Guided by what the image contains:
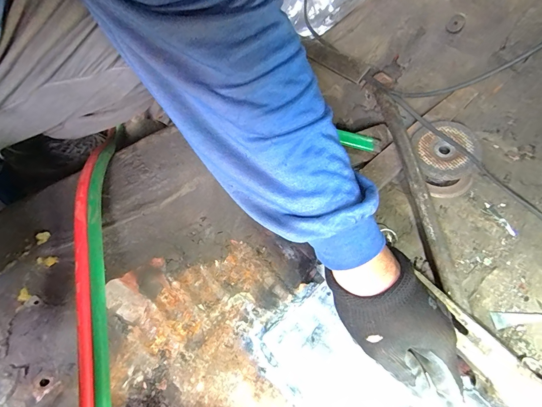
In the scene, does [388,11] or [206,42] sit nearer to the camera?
[206,42]

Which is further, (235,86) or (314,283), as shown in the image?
(314,283)

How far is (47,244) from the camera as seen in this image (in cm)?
38.7

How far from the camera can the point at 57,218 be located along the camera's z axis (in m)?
0.407

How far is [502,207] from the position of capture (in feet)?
1.490

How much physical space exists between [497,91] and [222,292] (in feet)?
1.738

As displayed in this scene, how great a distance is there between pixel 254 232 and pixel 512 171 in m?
0.390

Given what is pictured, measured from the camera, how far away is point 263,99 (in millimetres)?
246

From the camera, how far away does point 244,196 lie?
29.0cm

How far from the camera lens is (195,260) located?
1.660 ft

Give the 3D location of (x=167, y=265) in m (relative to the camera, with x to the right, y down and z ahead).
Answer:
(-0.157, 0.094, 0.492)

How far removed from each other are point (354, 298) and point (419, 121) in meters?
0.360

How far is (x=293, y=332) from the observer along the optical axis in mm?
463

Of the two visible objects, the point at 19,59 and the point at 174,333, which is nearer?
the point at 19,59

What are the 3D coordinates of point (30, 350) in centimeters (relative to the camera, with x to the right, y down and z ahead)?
(-30.3, 18.5, 41.1)

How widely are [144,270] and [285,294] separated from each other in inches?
8.21

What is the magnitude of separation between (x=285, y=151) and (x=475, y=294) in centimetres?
32.3

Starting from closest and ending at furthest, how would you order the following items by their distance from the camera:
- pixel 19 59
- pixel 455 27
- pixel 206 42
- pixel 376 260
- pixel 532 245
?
pixel 206 42 → pixel 376 260 → pixel 19 59 → pixel 532 245 → pixel 455 27

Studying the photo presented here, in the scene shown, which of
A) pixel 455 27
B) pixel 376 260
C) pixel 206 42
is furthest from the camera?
pixel 455 27

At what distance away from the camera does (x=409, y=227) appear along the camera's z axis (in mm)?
462

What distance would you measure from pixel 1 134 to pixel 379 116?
21.55 inches

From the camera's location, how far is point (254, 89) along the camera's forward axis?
9.64 inches

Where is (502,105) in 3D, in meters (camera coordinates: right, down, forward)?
(0.356, -0.151, 0.503)
